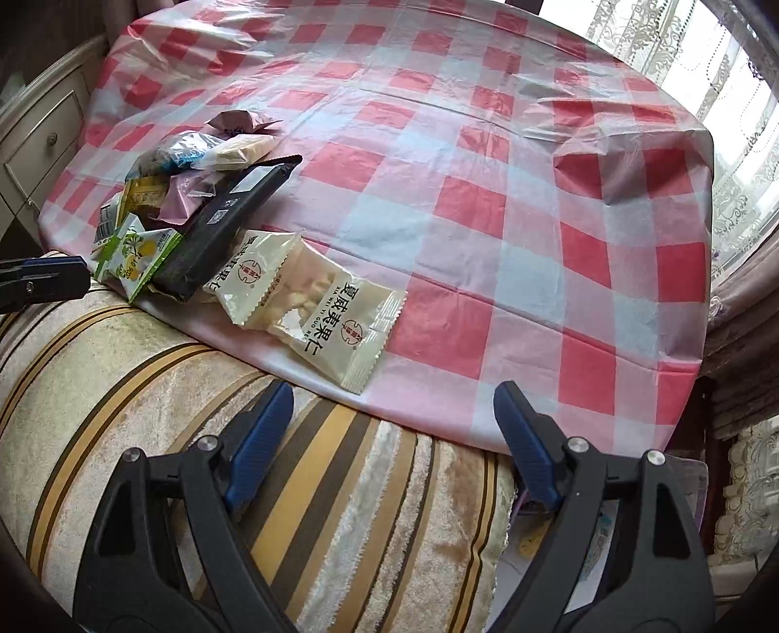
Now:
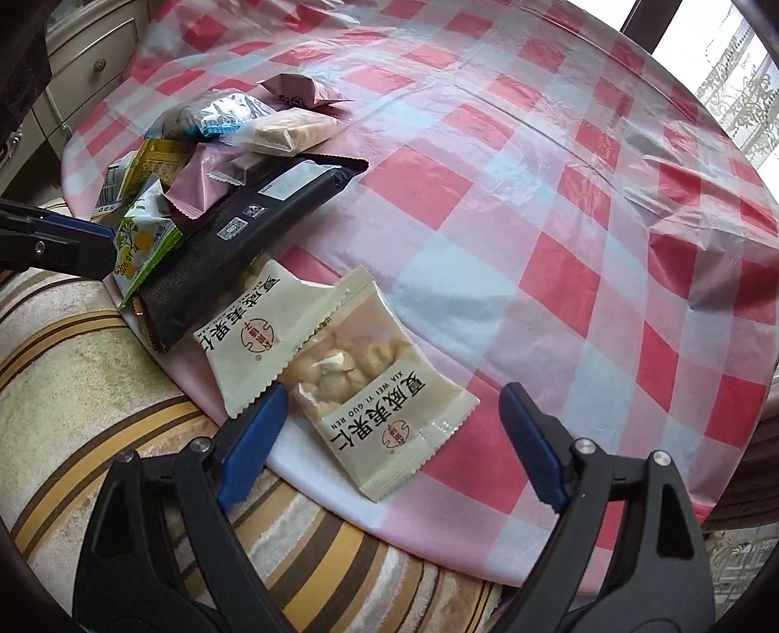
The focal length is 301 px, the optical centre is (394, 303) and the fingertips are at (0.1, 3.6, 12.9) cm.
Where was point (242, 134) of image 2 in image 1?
[207, 159]
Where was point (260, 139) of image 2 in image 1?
[222, 159]
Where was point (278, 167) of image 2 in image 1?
[237, 178]
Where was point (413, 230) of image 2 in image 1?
[344, 196]
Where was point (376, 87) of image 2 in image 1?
[298, 106]
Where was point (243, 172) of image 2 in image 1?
[213, 187]
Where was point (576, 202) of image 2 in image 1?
[475, 150]
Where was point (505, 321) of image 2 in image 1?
[427, 237]
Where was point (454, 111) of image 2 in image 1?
[363, 109]
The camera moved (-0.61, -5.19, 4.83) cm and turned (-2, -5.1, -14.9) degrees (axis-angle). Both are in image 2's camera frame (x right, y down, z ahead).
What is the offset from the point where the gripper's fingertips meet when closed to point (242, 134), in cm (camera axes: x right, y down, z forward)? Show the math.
Same point in image 1: (207, 159)
Lens distortion: too large to triangulate
Depth by eye ≈ 13.9 cm
Right of the camera ≈ -8.9 cm
Down from the camera ≈ -9.9 cm
From the fingertips = (right, down, depth) − fingertips = (-8.9, -9.9, 13.9) − (0.1, 3.6, 12.9) = (-9.0, -13.5, 1.0) cm
Would the fingertips close on that exact spot? no
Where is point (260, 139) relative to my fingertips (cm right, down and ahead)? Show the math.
Same point in image 1: (222, 159)
Lens distortion: too large to triangulate
Depth by eye ≈ 14.1 cm
Right of the camera ≈ -7.7 cm
Down from the camera ≈ -9.3 cm
From the fingertips = (right, down, depth) − fingertips = (-7.7, -9.3, 14.1) − (0.1, 3.6, 12.9) = (-7.8, -12.9, 1.2) cm
Would the fingertips close on that exact spot? no
